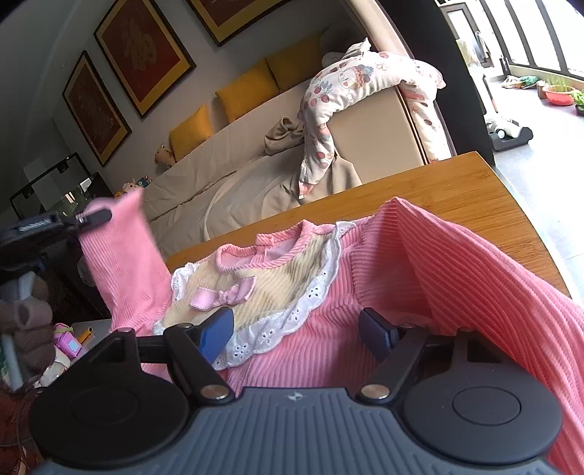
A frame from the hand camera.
Q: Need depth of the beige sofa @ (233, 175) from the camera. (Unit: m)
A: Around 1.22 m.
Q: Depth reading at the wooden table @ (456, 189)? (Unit: m)
A: Around 0.23 m.
Q: what depth is the point at (169, 111) at
(Unit: m)
A: Around 1.69 m.
Q: Guess how far the point at (74, 172) is from the lens. (Unit: m)
A: Around 2.22 m.
Q: Guess how far the point at (370, 108) is from the lens. (Unit: m)
A: Around 0.63 m.
Q: Hey, which is nearer the camera, the point at (272, 196) or the point at (146, 79)?
A: The point at (272, 196).
Q: i need the depth for the point at (312, 115)
(Unit: m)
A: Around 0.65 m.
Q: What depth does the camera see the point at (146, 38) at? (Unit: m)
A: Around 1.32 m.
